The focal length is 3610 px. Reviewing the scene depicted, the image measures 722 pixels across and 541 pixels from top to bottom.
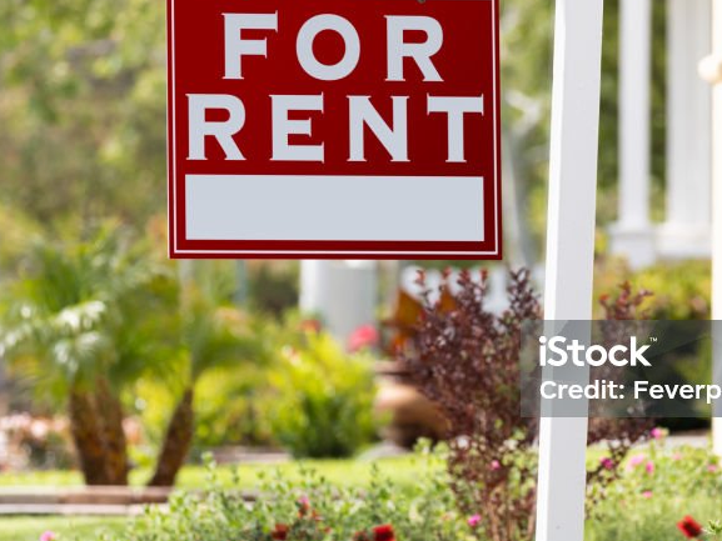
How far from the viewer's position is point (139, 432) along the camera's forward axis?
88.6 feet

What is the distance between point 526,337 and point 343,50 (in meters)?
4.31

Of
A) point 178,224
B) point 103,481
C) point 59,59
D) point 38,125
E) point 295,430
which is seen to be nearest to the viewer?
point 178,224

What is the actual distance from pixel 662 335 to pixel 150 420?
5820 millimetres

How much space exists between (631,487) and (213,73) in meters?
6.28

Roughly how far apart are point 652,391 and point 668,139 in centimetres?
1911

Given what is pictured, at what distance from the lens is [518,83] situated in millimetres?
64003

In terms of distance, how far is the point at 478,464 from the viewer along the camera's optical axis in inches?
586

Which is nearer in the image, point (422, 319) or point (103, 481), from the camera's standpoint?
point (422, 319)

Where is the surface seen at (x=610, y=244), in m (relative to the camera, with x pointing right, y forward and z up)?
(2.74, 39.69, 0.29)

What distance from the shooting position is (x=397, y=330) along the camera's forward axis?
31.0 meters

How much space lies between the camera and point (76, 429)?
70.1ft

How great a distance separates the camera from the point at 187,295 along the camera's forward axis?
23172 millimetres

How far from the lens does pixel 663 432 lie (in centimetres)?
1694

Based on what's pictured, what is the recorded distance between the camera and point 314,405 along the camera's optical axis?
26.9 m

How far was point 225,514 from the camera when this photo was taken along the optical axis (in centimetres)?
1443

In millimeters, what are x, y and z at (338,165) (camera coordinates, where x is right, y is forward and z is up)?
(-69, 11053, 322)

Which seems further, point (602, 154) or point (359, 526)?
point (602, 154)

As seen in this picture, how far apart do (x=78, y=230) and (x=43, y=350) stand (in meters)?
6.39

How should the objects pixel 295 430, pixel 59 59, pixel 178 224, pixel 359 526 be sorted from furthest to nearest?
pixel 59 59
pixel 295 430
pixel 359 526
pixel 178 224

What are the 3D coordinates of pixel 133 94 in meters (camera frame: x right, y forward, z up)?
(-3.64, 57.79, 2.82)

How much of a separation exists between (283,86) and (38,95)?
96.0 ft

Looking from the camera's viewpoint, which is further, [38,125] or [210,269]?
[38,125]
